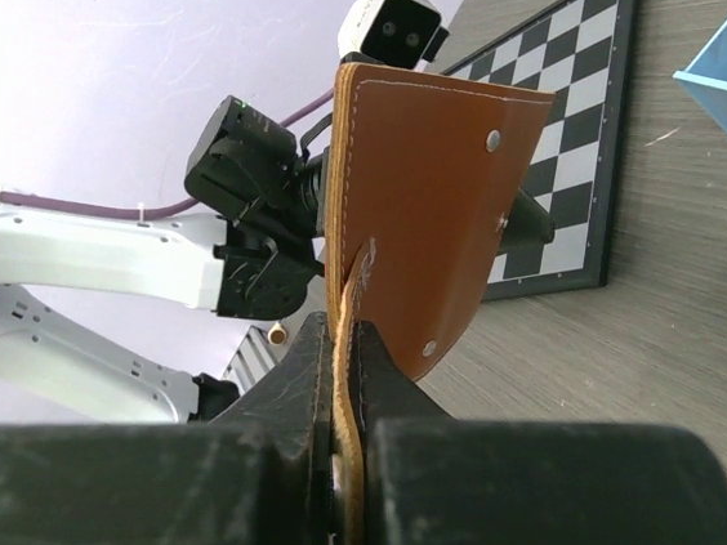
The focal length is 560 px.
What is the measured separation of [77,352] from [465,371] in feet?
1.034

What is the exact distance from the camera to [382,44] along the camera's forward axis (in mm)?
332

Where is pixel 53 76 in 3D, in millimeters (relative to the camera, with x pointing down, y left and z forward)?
(-237, 376, 660)

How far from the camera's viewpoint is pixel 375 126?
0.121m

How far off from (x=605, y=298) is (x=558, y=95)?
19.5 cm

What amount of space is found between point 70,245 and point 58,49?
41.3 centimetres

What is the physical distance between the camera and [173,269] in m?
0.390

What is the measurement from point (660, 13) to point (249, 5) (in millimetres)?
497

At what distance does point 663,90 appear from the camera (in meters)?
0.415

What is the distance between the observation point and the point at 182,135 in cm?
74.1

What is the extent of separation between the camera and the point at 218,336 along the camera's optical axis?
0.858 m

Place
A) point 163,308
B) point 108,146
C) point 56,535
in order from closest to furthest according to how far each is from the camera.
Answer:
point 56,535 → point 108,146 → point 163,308

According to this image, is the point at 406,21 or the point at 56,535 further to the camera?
the point at 406,21

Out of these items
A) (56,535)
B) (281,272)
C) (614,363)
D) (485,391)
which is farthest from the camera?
(485,391)

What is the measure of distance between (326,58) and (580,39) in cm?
39.5

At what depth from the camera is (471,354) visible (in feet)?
1.522

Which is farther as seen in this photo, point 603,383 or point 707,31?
point 707,31

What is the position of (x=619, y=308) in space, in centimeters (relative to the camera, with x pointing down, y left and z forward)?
(2.4, -16.9, 37.1)

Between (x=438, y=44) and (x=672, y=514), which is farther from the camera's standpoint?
(x=438, y=44)

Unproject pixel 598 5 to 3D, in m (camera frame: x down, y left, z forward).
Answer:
(-0.235, -0.207, 0.486)

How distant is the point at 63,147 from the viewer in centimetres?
68.8

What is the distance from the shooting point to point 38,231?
36.2 centimetres

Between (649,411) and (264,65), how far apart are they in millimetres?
637
